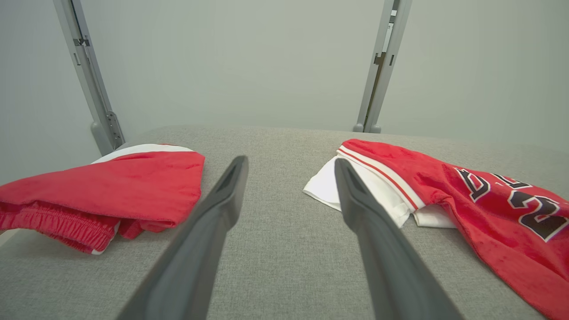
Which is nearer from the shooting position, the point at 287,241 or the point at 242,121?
the point at 287,241

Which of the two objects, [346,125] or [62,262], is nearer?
[62,262]

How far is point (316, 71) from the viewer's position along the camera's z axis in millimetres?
764

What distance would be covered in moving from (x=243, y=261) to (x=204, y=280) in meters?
0.17

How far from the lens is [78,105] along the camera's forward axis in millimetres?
650

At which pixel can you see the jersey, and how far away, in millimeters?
(466, 200), 247 millimeters

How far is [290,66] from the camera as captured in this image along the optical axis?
0.76 metres

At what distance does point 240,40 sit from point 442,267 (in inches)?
30.20

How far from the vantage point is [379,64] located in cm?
75.7

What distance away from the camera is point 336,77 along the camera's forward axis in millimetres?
773

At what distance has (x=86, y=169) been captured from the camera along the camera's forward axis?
226 millimetres

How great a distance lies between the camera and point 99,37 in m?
0.71

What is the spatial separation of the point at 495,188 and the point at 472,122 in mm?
801

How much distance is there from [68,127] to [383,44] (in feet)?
3.37

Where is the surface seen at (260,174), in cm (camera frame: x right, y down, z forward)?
(-3.5, 3.2, 32.0)

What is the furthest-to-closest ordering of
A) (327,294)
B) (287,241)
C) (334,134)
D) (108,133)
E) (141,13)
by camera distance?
(108,133) > (141,13) > (334,134) > (287,241) > (327,294)

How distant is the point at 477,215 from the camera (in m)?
0.24

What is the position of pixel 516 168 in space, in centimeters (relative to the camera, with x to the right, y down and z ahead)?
(43.4, 2.9, 38.3)
